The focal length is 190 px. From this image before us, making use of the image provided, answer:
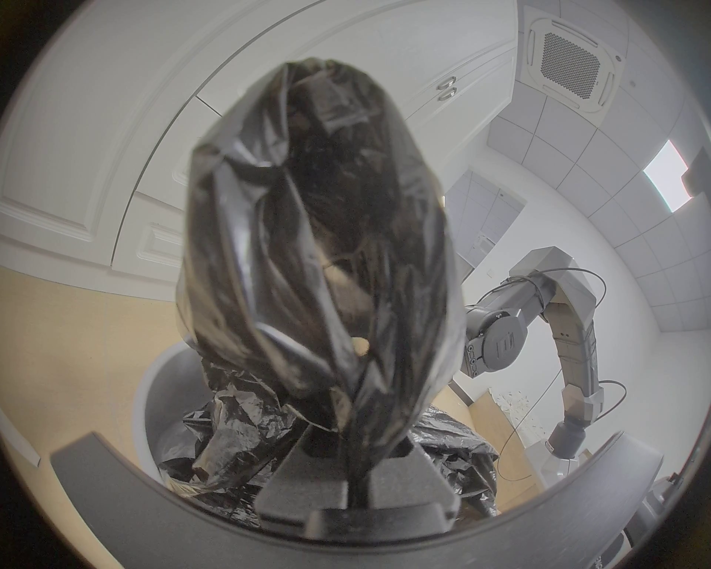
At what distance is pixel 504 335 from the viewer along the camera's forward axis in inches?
5.84

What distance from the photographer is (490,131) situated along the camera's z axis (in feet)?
6.03

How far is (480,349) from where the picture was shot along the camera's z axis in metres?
0.15

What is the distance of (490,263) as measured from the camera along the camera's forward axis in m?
1.97

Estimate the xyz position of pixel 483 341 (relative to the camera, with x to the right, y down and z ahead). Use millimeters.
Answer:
(118, 51, 152)

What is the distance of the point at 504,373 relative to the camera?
67.37 inches

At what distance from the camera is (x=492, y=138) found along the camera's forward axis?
191.7 centimetres

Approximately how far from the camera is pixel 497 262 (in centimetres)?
193.8

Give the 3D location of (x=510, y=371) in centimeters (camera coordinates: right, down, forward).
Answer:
(177.6, 97.9, 168.7)

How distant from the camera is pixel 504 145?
72.69 inches

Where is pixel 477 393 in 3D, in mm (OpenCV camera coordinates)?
(1420, 1255, 1805)

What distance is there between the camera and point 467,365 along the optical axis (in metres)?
0.15
